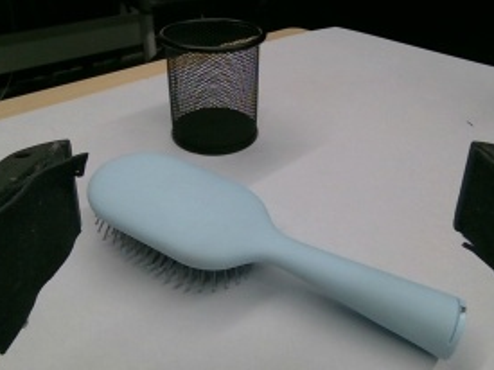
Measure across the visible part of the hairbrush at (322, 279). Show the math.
Actual size ~ 21.6 cm
Edges: (101, 169), (454, 346)
Size in pixels = sqrt((454 - 101)**2 + (346 - 169)**2) = 395 px
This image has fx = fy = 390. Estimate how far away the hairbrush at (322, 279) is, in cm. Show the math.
Distance = focal length * actual size / size in pixels = 390 * 21.6 / 395 = 21.3 cm
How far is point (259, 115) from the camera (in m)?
0.41
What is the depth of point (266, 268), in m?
0.24
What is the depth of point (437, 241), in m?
0.27
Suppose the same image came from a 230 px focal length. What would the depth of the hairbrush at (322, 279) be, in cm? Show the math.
Distance = focal length * actual size / size in pixels = 230 * 21.6 / 395 = 12.6 cm
